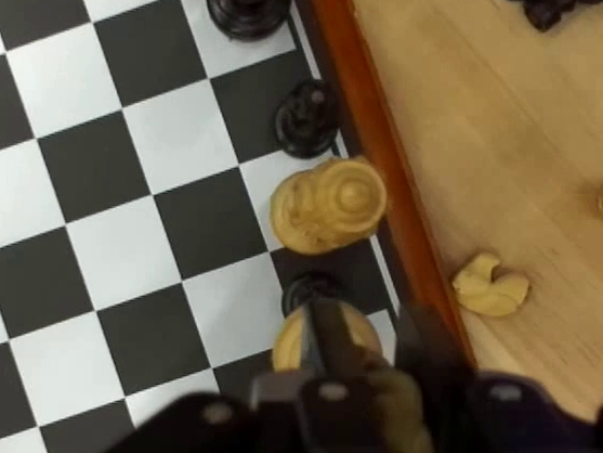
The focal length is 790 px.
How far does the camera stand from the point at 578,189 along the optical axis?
1.232ft

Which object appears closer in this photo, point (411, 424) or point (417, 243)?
point (411, 424)

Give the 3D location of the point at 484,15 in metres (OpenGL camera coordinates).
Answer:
(0.082, 0.095, -0.376)

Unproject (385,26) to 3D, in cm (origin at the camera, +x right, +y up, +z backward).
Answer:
(3.7, 9.0, -37.1)

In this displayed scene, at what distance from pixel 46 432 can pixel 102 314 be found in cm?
5.7

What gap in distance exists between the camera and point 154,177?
0.340 meters

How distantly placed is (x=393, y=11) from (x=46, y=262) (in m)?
0.193

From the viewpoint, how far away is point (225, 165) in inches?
13.50

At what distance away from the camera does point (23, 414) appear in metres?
0.331

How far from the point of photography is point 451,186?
0.371 metres

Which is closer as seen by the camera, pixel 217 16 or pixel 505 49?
pixel 217 16

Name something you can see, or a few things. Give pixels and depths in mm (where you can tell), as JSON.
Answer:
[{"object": "board", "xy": [15, 197], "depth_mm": 335}, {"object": "black pawn", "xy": [313, 287]}]

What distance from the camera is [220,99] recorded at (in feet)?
1.129

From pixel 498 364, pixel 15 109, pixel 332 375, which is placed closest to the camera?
pixel 332 375

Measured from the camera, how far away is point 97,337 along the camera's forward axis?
1.100 feet

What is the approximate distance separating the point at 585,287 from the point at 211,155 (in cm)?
18.0

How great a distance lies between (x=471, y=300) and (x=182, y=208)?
0.134 m

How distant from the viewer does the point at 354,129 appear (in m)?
0.350
